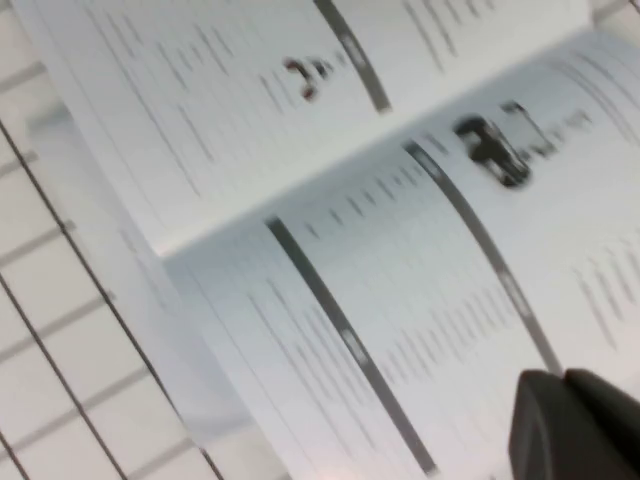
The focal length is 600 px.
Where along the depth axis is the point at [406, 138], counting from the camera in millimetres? Somewhere near 349 mm.
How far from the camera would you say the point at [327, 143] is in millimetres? The depth is 342 mm.
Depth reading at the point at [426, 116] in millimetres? I'd say 356 mm.
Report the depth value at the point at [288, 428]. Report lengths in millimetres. Close to 305 mm.
